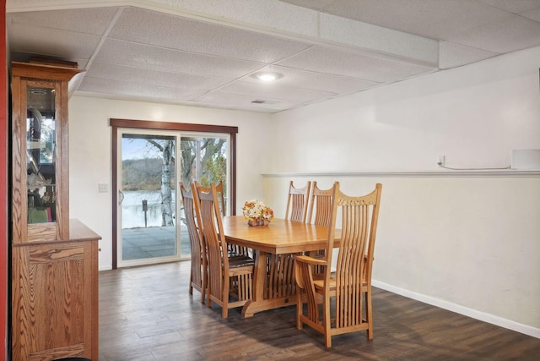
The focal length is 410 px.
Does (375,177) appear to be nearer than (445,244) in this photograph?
No

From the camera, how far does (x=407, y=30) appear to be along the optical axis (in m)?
3.13

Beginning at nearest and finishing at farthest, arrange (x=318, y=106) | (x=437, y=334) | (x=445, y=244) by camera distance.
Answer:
(x=437, y=334) → (x=445, y=244) → (x=318, y=106)

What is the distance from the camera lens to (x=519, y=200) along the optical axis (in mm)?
3242

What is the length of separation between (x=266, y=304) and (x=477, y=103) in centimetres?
259

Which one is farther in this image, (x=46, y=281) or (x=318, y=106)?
(x=318, y=106)

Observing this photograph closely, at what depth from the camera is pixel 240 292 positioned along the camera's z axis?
3.63 meters

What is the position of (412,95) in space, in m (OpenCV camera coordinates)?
(1.47, -0.87, 4.19)

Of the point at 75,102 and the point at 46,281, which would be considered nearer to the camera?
the point at 46,281

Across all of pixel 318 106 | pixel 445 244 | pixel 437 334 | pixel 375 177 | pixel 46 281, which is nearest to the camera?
pixel 46 281

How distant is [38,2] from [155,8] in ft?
2.08

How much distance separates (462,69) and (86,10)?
3.14 metres

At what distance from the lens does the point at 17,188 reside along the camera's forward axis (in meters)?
2.57

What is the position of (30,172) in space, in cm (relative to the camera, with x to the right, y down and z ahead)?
(-155, -5, 264)

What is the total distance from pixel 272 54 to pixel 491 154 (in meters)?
2.05

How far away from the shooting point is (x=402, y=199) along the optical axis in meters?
4.24

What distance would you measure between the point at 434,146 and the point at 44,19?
3391 millimetres

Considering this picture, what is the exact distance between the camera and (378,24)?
3062mm

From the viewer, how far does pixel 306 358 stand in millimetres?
2732

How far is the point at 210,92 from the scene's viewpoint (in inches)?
192

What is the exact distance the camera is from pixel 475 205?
140 inches

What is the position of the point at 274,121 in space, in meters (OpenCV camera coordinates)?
(0.08, -0.96, 6.58)

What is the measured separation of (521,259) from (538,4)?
189 cm
